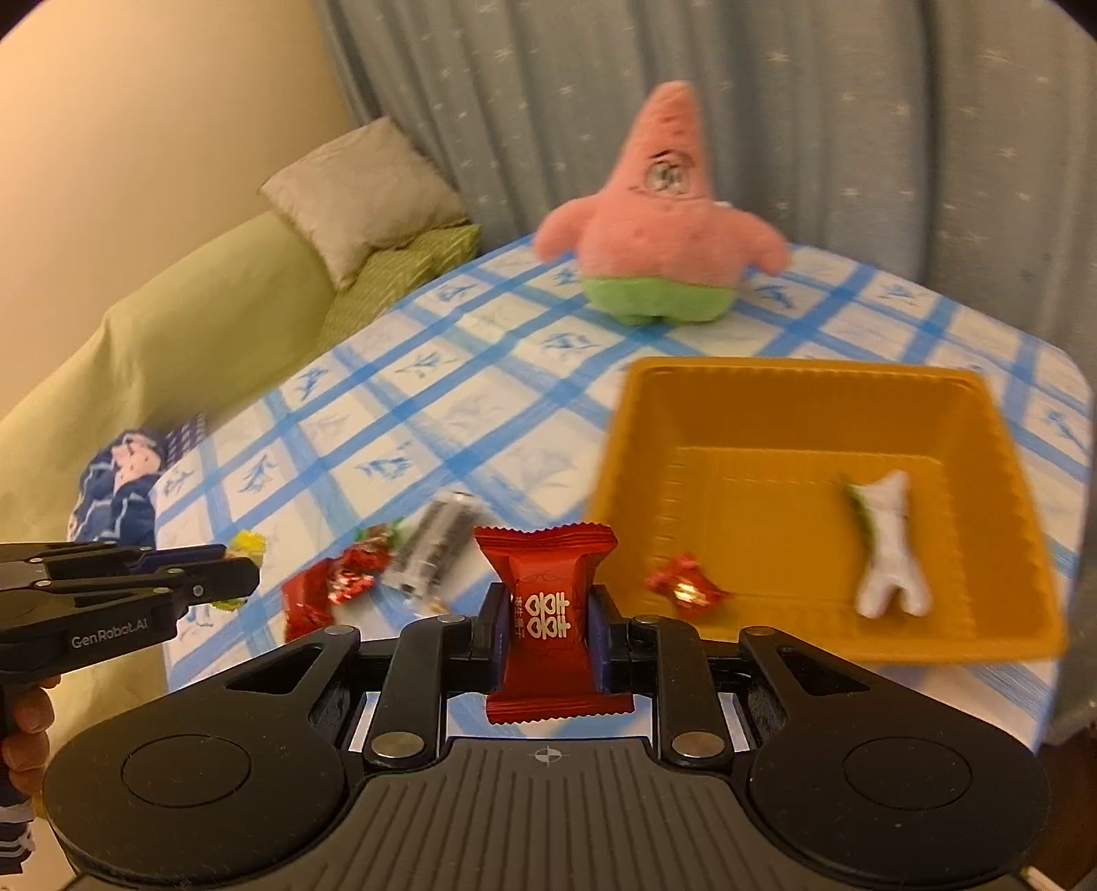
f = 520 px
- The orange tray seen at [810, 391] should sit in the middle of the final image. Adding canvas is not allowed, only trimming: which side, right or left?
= left
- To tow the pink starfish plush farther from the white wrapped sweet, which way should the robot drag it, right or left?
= left
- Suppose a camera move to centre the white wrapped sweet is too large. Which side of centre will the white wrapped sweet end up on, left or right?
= left
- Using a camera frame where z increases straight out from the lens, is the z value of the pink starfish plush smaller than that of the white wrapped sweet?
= no
